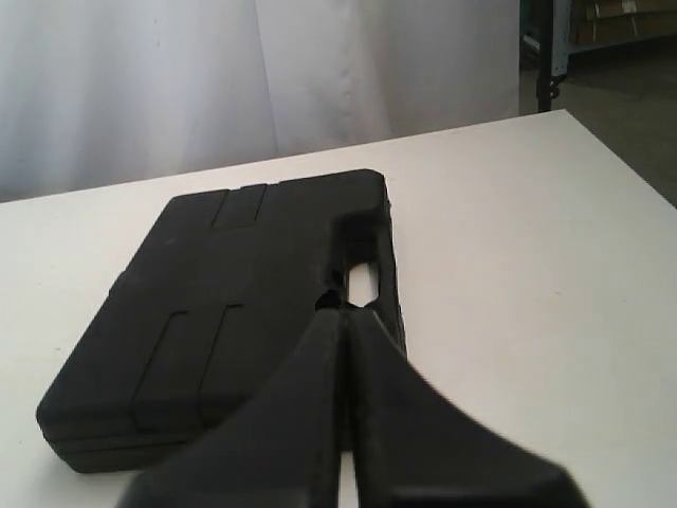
How far would I have to move to get from the surface at (329,69) to the surface at (531,218) in a straight line? (in cm) A rough figure will do. Return JSON.

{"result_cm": 42}

what is distance between the surface at (298,120) and the surface at (474,187)
(in cm) A rough figure will do. Return JSON.

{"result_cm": 36}

What distance is there between the surface at (325,105) and the surface at (79,97)? (in cm) A rough figure will do. Return JSON.

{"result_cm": 36}

If I'm looking through this camera, how far away is the surface at (474,187)? (in cm) A rough figure will do. Return JSON.

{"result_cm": 55}

How far back from the lens is the surface at (79,97)? (in cm) A rough figure will do. Return JSON.

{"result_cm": 78}

depth of the surface at (480,110)
(in cm) A rough figure will do. Return JSON.

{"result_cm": 87}

